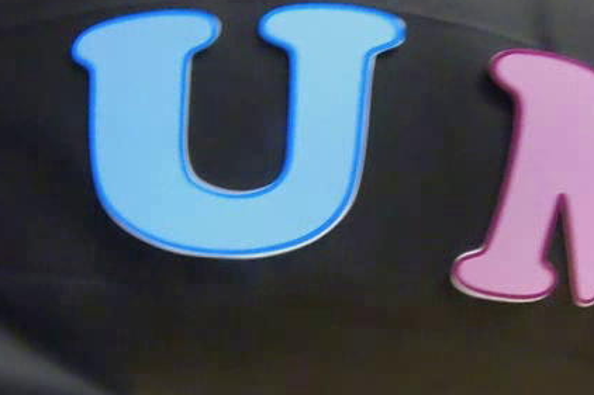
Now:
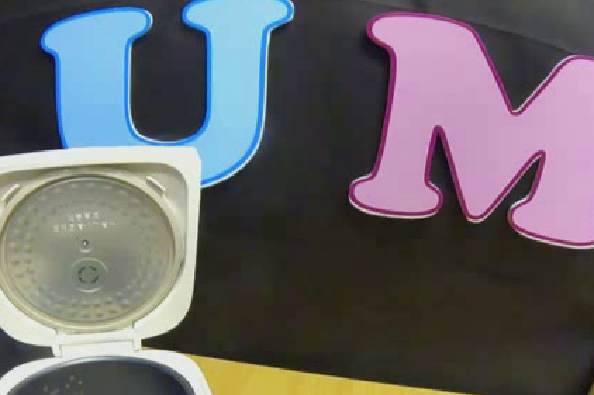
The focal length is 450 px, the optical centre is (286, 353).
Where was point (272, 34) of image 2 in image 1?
[376, 60]
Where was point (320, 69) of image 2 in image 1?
[427, 112]
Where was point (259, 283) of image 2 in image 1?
[331, 362]
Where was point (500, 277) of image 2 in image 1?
[590, 359]
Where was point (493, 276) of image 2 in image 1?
[583, 357]
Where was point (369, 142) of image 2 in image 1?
[483, 209]
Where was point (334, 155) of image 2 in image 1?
[433, 220]
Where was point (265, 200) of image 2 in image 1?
[346, 270]
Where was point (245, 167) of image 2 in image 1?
[330, 232]
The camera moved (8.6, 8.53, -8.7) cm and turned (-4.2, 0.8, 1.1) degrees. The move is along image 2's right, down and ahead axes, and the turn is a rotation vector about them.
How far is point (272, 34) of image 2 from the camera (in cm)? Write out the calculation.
In image 1: (376, 60)
Lens distortion: too large to triangulate
Estimated depth ≈ 39.1 cm
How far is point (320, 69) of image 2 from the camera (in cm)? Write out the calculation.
In image 1: (427, 112)
Lens distortion: too large to triangulate
Estimated depth ≈ 41.6 cm
